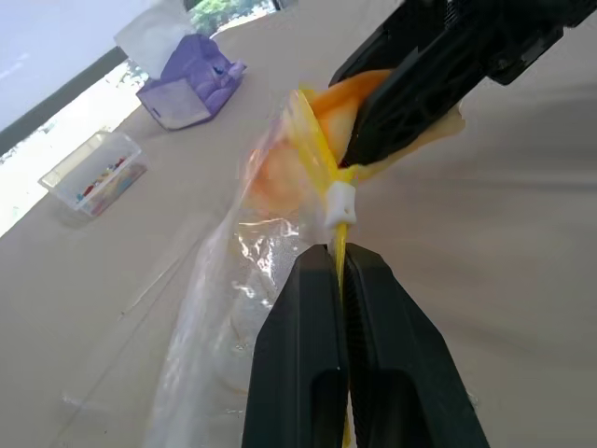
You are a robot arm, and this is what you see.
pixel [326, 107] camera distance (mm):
130
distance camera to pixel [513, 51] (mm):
129
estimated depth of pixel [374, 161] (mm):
150
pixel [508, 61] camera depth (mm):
132
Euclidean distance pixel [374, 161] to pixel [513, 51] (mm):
62
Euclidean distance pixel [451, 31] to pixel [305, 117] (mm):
59
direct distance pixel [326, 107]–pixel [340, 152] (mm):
17
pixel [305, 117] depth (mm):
123
